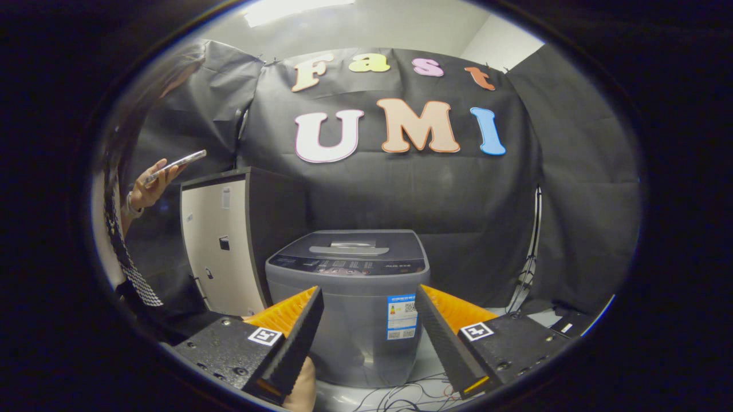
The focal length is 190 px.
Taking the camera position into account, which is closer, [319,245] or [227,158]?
[319,245]

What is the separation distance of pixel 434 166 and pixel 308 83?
787 mm

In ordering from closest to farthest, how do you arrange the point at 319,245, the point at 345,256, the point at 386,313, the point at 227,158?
1. the point at 386,313
2. the point at 345,256
3. the point at 319,245
4. the point at 227,158

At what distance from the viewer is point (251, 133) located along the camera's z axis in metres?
0.688

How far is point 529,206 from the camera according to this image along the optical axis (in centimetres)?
68.4

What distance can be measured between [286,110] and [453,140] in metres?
0.776

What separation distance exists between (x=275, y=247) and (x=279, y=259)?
2.85 inches

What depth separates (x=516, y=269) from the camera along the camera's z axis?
0.700m

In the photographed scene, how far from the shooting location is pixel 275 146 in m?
0.695

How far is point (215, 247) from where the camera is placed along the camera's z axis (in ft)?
1.152

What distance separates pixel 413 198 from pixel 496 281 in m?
0.638

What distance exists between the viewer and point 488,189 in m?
0.687

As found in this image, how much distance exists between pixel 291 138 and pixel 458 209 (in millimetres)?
774

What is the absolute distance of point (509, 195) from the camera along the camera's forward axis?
684mm

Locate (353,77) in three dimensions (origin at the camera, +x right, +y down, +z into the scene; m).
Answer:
(-0.082, -0.768, 0.684)

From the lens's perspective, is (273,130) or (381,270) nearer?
(381,270)

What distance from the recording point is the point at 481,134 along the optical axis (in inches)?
26.95

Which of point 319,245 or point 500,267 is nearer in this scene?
point 319,245

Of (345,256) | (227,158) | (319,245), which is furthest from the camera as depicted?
(227,158)

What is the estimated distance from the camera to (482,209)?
68.9 centimetres

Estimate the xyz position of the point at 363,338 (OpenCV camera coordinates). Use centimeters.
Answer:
(-1.2, 27.2, 28.0)

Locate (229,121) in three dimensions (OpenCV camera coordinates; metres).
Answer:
(-0.675, -0.505, 0.595)

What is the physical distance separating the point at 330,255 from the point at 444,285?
0.556m
